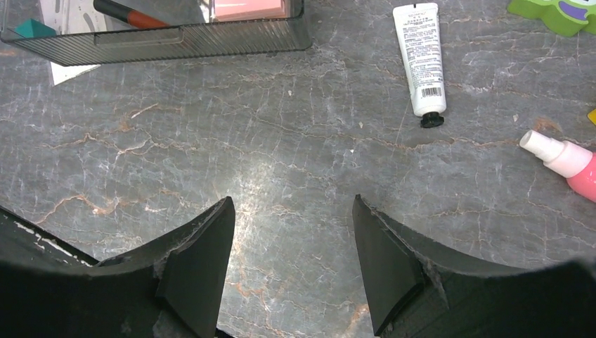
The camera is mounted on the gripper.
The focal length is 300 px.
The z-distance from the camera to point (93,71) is 33.4 centimetres.
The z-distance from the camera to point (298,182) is 27.3 centimetres.
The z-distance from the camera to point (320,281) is 26.0 centimetres.
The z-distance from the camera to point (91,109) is 32.9 centimetres.
